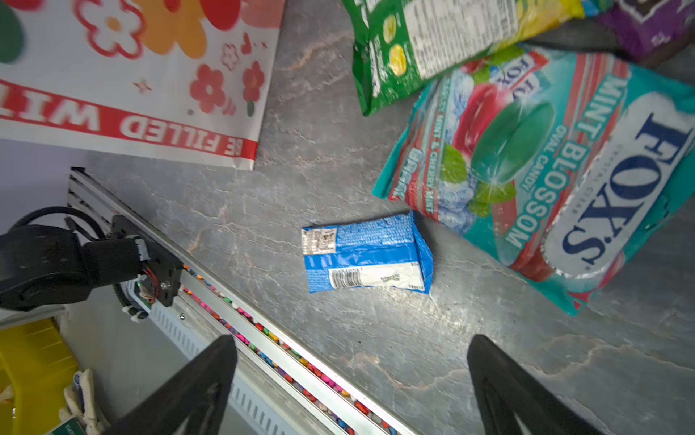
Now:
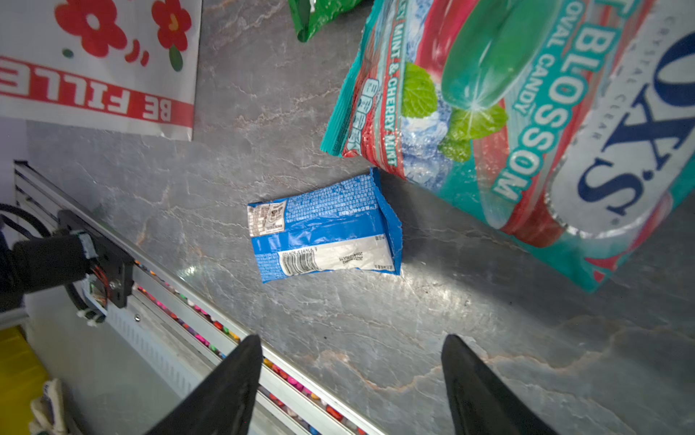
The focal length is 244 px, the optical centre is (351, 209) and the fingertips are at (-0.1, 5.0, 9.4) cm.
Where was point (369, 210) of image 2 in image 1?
[407, 242]
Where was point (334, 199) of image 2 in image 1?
[379, 231]
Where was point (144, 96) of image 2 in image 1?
[228, 138]
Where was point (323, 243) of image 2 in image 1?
[367, 265]
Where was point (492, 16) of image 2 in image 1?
[508, 125]
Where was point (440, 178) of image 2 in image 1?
[466, 226]
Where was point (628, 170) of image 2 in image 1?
[595, 236]
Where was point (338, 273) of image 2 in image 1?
[375, 289]
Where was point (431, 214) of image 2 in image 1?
[455, 249]
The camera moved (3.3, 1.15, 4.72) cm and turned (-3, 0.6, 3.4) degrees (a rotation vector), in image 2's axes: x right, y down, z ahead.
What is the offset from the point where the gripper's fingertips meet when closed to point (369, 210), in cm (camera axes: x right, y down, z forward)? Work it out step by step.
Match in image 1: (407, 242)
Lens distortion: small
With the camera's turn undone = (407, 242) rotated by (3, -0.6, -3.4) degrees = (405, 226)
Shift in x = 405 - 369 = 36 px
Pixels from centre = 405 - 351 = 54 px
Depth = (focal length × move right - pixels from centre × move ahead) / shift = (244 × 3.3 - 54 × 4.72) / 36 = (805.2 - 254.88) / 36 = 550.32 / 36 = 15.3 cm
Right of the camera = (x - centre x) × depth / focal length = (369 - 351) × 15.3 / 244 = 1.1 cm
Down from the camera = (y - centre y) × depth / focal length = (210 - 209) × 15.3 / 244 = 0.1 cm
Offset = (right, down, depth) - fingertips = (1.1, 0.1, 15.3) - (-0.1, 5.0, 9.4) = (1.2, -4.9, 5.9) cm
Between the fingers? no
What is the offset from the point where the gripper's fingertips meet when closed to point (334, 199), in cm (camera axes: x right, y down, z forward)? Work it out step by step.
Match in image 1: (379, 231)
Lens distortion: small
With the camera's turn undone = (379, 231) rotated by (3, -0.6, -3.4) degrees = (377, 217)
Shift in x = 377 - 334 = 43 px
Pixels from centre = 377 - 351 = 26 px
Depth = (focal length × move right - pixels from centre × move ahead) / shift = (244 × 3.3 - 26 × 4.72) / 43 = (805.2 - 122.72) / 43 = 682.48 / 43 = 15.9 cm
Right of the camera = (x - centre x) × depth / focal length = (334 - 351) × 15.9 / 244 = -1.1 cm
Down from the camera = (y - centre y) × depth / focal length = (199 - 209) × 15.9 / 244 = -0.7 cm
Offset = (right, down, depth) - fingertips = (-1.1, -0.7, 15.9) - (-0.1, 5.0, 9.4) = (-1.0, -5.7, 6.5) cm
Between the fingers? no
